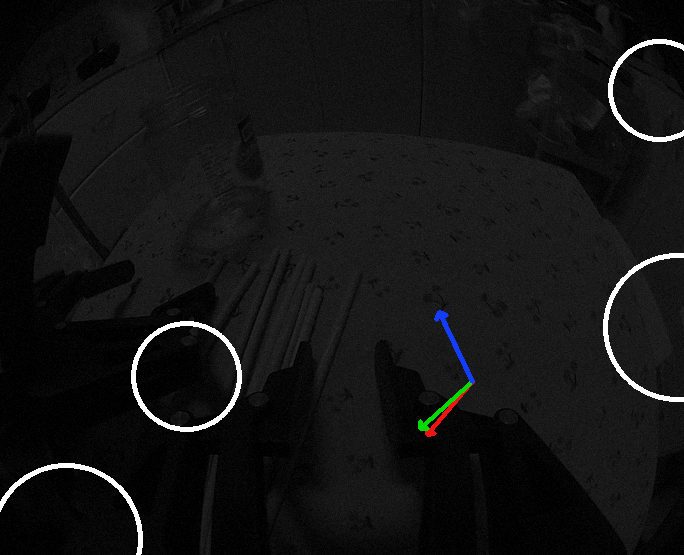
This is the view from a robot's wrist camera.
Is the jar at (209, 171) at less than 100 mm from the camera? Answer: No.
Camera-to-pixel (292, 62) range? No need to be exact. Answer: 703 mm.
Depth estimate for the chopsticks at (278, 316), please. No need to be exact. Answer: 154 mm.
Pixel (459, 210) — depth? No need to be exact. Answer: 192 mm.
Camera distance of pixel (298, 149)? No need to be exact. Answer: 264 mm.
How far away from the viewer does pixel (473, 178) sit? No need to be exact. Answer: 214 mm.
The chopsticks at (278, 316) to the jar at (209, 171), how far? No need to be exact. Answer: 110 mm.
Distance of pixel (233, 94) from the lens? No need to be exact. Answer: 133 mm.
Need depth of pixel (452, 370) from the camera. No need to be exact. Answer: 127 mm.
